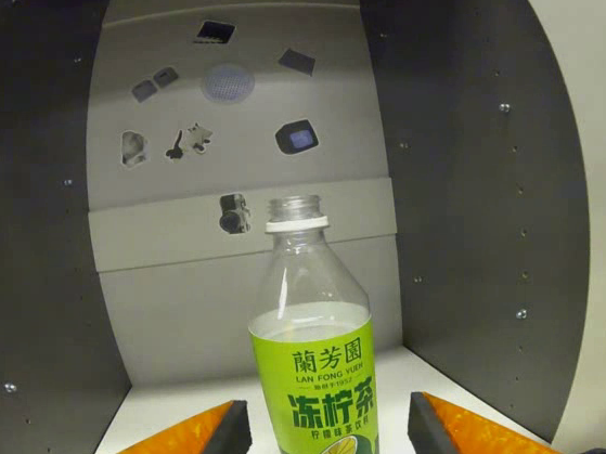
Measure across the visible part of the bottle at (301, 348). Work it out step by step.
True size ≈ 5.4 cm
Edge pixels: (255, 351), (372, 344)
Apparent size = sqrt((372 - 255)^2 + (351 - 344)^2) = 117 px
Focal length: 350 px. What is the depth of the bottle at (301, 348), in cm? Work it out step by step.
Depth = focal length * true size / apparent size = 350 * 5.4 / 117 = 16.2 cm
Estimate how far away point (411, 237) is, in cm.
37.6
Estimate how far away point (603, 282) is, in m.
0.135
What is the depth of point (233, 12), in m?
0.347
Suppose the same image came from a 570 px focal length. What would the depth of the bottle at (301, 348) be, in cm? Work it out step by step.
Depth = focal length * true size / apparent size = 570 * 5.4 / 117 = 26.3 cm
